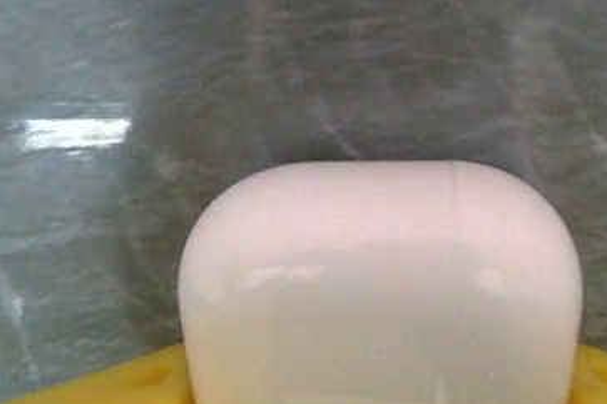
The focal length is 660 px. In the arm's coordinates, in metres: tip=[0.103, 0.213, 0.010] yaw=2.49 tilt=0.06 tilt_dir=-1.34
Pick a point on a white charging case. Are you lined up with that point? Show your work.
White charging case: at (382, 301)
Where the gripper would land: (382, 371)
Gap right in the picture: about 0.001 m
Gap up in the picture: about 0.027 m
Picture right, in the arm's axes = (cos(yaw), sin(yaw)) = (cos(2.49), sin(2.49)) = (-0.795, 0.606)
Picture up, in the arm's axes = (-sin(yaw), cos(yaw)) = (-0.606, -0.795)
Move = gap right * picture right + gap up * picture up = 0.001 * (-0.795, 0.606) + 0.027 * (-0.606, -0.795) = (-0.017, -0.021) m
Goal = tip + move = (0.103, 0.213) + (-0.017, -0.021) = (0.086, 0.192) m
Distance to move = sqrt((-0.017)^2 + (-0.021)^2) = 0.027 m
Lined up (within 0.02 m)? 0.027 >= 0.02, so no
